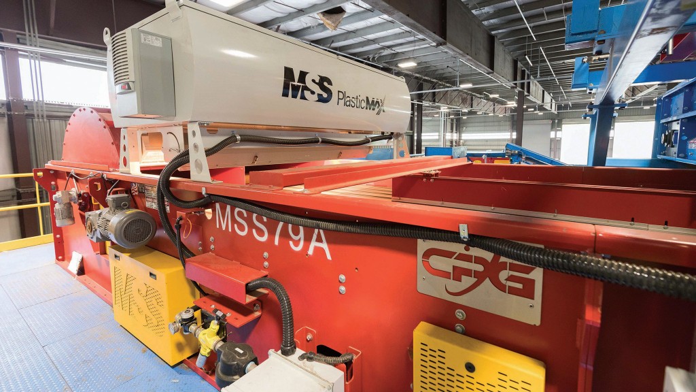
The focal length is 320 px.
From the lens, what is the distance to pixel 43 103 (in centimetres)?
628

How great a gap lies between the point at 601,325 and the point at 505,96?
65.8 ft

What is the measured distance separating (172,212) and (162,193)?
49 centimetres

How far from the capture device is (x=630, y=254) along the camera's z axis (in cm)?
82

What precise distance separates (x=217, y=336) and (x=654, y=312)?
1976 millimetres

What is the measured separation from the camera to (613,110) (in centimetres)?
350

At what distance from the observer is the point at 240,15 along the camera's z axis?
20.2 ft

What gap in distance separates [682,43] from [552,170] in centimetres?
181

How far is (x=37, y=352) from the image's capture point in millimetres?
2523

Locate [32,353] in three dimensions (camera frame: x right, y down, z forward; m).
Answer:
(-2.47, 1.23, 2.51)

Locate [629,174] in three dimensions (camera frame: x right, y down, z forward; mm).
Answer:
(1736, -132, 1979)

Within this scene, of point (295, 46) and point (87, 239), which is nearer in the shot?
point (295, 46)

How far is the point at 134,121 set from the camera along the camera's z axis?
2.21 m

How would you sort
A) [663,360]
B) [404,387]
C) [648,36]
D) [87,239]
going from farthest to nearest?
1. [87,239]
2. [404,387]
3. [648,36]
4. [663,360]

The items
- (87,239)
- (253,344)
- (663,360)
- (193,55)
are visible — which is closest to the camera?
(663,360)

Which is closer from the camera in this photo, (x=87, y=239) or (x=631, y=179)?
(x=631, y=179)

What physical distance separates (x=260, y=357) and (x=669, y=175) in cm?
269

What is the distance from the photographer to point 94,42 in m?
5.19

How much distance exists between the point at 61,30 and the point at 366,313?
21.7 feet

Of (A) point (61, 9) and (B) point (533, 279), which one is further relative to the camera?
(A) point (61, 9)

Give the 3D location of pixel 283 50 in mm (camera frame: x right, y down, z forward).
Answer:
(-438, -979, 2166)

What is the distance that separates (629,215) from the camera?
1.18 meters

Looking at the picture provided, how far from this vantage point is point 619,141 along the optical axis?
2052cm
